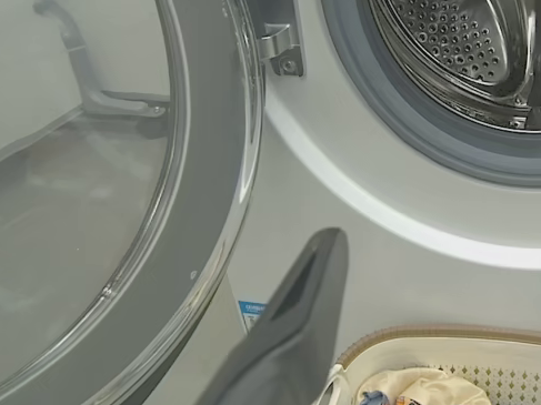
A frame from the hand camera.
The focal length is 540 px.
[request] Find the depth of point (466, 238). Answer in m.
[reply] approx. 0.488m
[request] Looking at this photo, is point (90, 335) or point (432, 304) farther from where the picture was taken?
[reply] point (432, 304)
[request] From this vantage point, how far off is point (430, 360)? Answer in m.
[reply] approx. 0.540m
